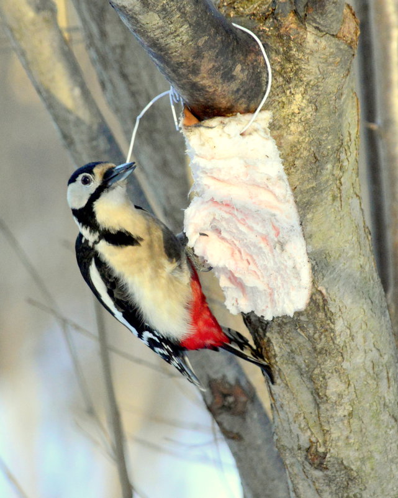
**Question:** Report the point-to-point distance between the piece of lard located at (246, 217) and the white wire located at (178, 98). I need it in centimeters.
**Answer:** About 9.1 cm

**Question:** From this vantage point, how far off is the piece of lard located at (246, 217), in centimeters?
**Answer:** About 54.3 cm

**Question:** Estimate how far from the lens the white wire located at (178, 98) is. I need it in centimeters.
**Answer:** About 54.6 cm

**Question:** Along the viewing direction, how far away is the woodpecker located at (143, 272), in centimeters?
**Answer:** About 67.8 cm

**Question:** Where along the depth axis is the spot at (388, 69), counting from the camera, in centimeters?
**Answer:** About 60.2 cm

